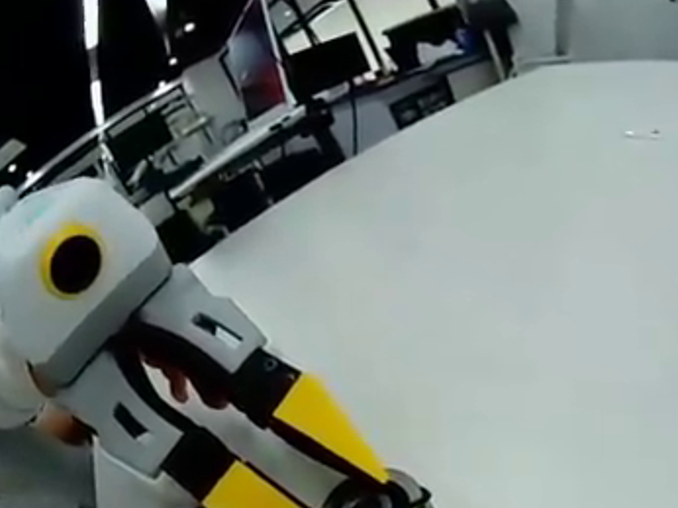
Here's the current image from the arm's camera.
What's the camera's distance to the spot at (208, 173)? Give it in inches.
approx. 25.3 in
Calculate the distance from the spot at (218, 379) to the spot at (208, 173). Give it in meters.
approx. 0.547 m
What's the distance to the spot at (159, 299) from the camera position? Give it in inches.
approx. 6.7 in
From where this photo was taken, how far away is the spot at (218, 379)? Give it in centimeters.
approx. 15.4 cm
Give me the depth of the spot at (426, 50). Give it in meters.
approx. 2.297 m
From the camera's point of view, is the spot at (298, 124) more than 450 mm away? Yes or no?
yes
